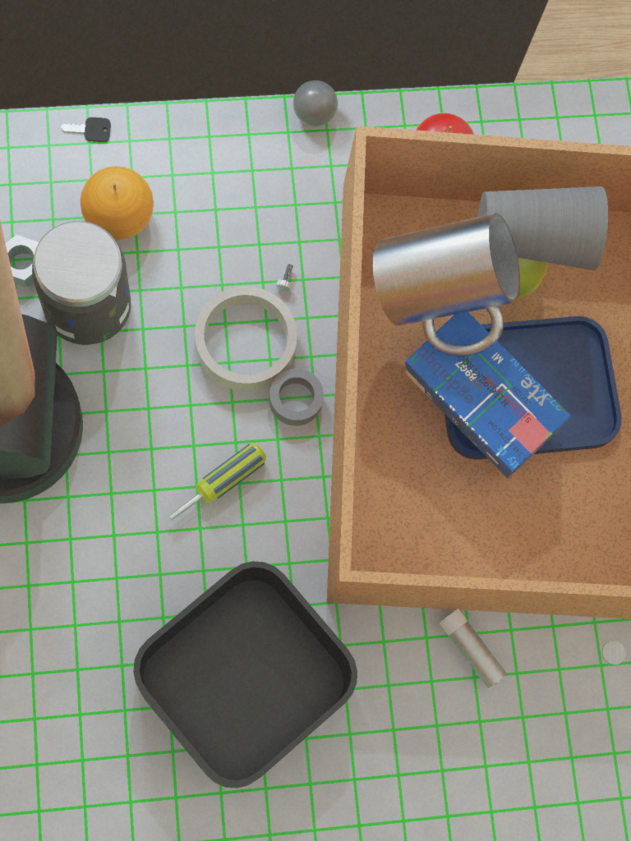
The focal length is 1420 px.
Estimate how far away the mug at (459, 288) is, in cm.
121.9
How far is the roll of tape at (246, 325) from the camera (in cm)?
131.0
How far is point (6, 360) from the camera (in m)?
0.993
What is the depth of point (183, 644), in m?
1.222
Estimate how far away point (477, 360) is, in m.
1.214
